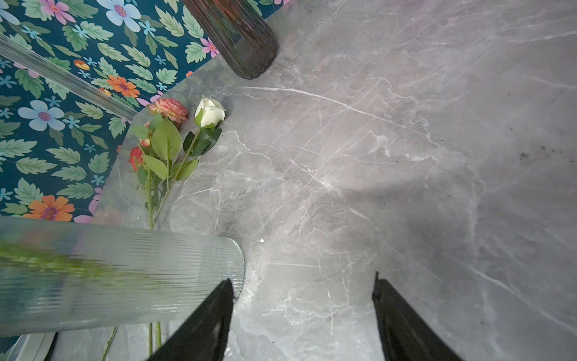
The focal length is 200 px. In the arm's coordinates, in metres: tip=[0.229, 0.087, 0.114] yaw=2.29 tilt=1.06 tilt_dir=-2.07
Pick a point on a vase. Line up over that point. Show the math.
Vase: at (241, 35)
Going straight down, the gripper lands at: (364, 289)
Offset right in the picture ≈ -0.128 m
Offset up in the picture ≈ 0.347 m
Picture right, in the arm's axes = (cos(yaw), sin(yaw)) = (cos(2.29), sin(2.29)) = (-0.659, 0.752)
Picture up, in the arm's axes = (-sin(yaw), cos(yaw)) = (-0.752, -0.659)
Move = offset right × picture right + offset up × picture up = -0.128 × (-0.659, 0.752) + 0.347 × (-0.752, -0.659) = (-0.177, -0.325) m
Target = tip + move = (0.229, 0.087) + (-0.177, -0.325) = (0.052, -0.238) m
Length of the move = √((-0.177)² + (-0.325)²) = 0.370 m
Lined up before moving (within 0.02 m)? 0.370 ≥ 0.02, so no
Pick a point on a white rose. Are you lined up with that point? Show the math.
White rose: at (213, 109)
Going straight down, the gripper lands at: (364, 289)
Offset right in the picture ≈ -0.223 m
Offset up in the picture ≈ 0.274 m
Picture right, in the arm's axes = (cos(yaw), sin(yaw)) = (cos(2.29), sin(2.29)) = (-0.659, 0.752)
Picture up, in the arm's axes = (-sin(yaw), cos(yaw)) = (-0.752, -0.659)
Move = offset right × picture right + offset up × picture up = -0.223 × (-0.659, 0.752) + 0.274 × (-0.752, -0.659) = (-0.059, -0.348) m
Target = tip + move = (0.229, 0.087) + (-0.059, -0.348) = (0.170, -0.261) m
Length of the move = √((-0.059)² + (-0.348)²) = 0.353 m
Lined up (within 0.02 m)? 0.353 ≥ 0.02, so no
